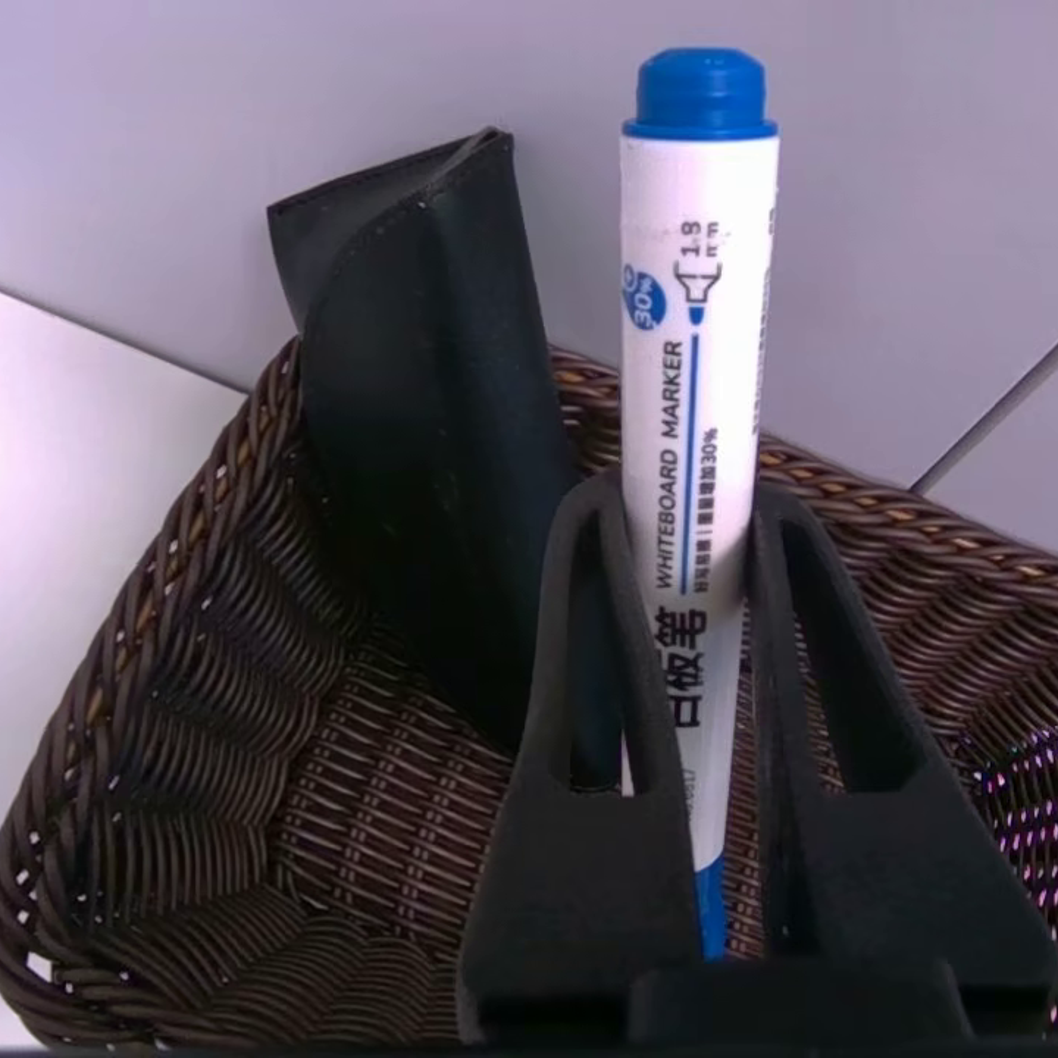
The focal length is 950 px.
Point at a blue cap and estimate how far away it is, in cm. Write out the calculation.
Pixel: (700, 83)
Opposite edges: (637, 94), (764, 94)
Span in pixels = 764 − 637 = 127 px
Real span ≈ 1.2 cm
Depth = focal length × real span / span in pixels = 950 × 1.2 / 127 = 9.0 cm
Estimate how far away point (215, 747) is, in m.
0.262
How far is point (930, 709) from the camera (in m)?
0.353
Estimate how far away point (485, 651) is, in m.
0.263
